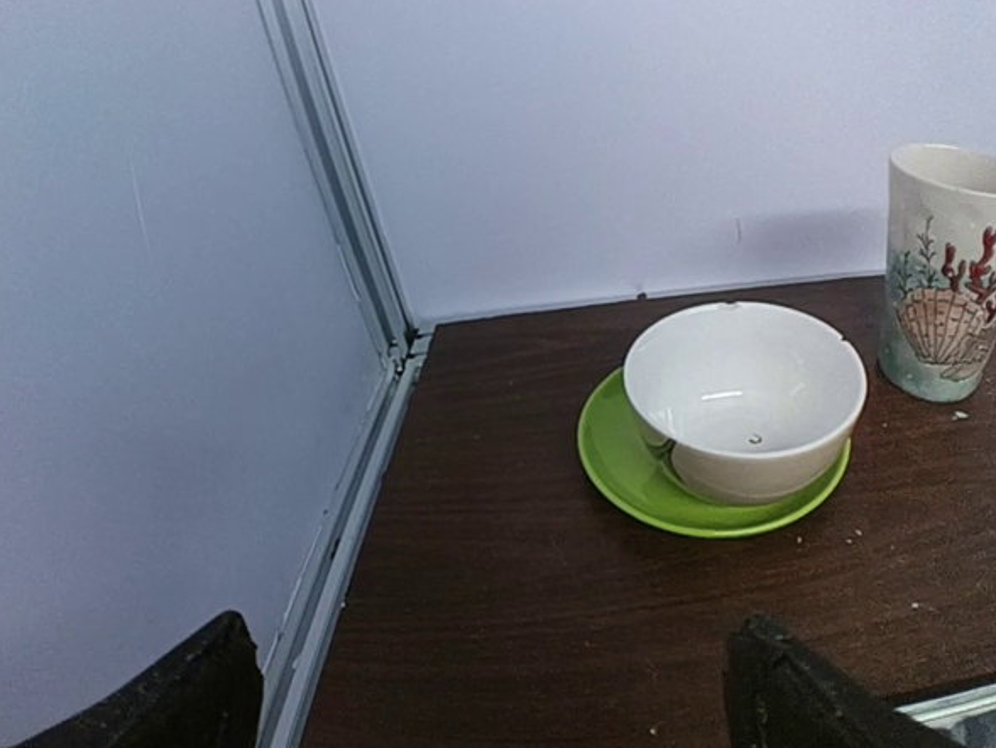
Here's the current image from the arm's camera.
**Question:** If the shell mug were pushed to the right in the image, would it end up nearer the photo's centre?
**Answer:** No

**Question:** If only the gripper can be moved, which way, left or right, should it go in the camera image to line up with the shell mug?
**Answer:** Right

